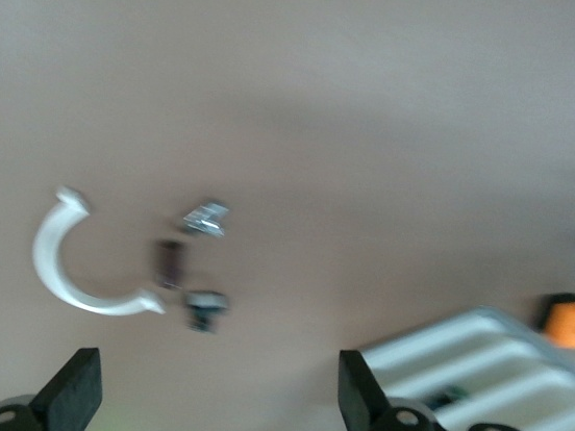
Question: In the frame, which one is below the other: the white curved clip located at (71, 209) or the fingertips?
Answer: The fingertips.

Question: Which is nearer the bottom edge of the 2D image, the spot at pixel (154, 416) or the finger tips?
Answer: The spot at pixel (154, 416).

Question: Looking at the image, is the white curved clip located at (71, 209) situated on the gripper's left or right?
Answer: Left.

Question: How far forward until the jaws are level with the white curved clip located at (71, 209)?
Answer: 327 millimeters.

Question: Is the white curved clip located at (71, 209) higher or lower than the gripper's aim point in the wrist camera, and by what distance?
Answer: 46 millimeters up.

